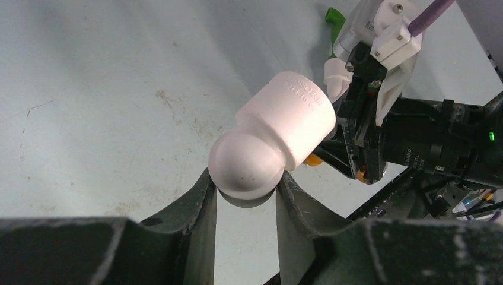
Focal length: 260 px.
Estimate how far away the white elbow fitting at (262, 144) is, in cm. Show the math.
Actual span ≈ 6.0 cm
Edge pixels: (219, 189), (318, 86)
Apparent span = √((318 − 219)² + (189 − 86)²) = 143 px
Depth = focal length × actual span / apparent span = 260 × 6.0 / 143 = 10.9 cm
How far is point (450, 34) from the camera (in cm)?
49.1
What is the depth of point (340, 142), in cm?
24.2
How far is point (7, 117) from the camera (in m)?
0.265
